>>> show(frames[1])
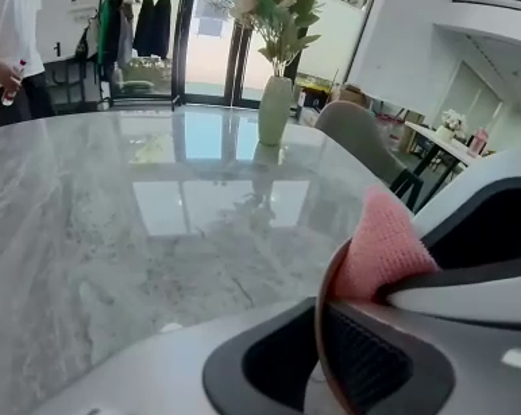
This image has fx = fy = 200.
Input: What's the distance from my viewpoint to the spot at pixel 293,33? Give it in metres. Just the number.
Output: 0.24
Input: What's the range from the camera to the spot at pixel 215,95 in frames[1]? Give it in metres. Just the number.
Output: 2.85
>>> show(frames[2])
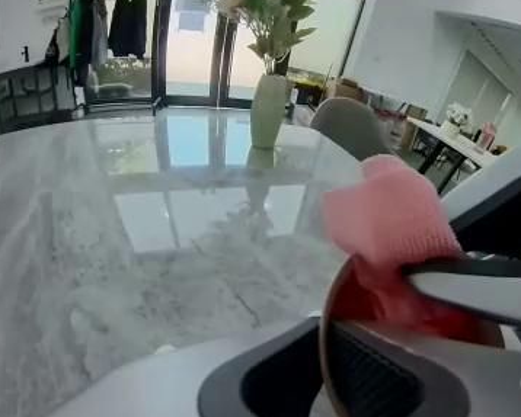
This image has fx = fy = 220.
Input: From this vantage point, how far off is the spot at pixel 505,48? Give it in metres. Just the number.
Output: 1.96
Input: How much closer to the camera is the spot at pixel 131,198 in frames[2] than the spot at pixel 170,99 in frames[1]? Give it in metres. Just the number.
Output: 2.49
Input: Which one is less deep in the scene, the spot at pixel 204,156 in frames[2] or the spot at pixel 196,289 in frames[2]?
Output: spot at pixel 196,289 in frames[2]
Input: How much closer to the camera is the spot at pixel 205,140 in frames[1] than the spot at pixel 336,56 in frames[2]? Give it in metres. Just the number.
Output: 2.38
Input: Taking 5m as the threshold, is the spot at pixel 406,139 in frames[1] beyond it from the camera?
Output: no
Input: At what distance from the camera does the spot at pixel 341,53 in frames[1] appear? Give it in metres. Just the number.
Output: 2.55
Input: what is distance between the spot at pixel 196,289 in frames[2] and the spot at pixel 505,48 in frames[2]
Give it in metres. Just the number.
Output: 5.86
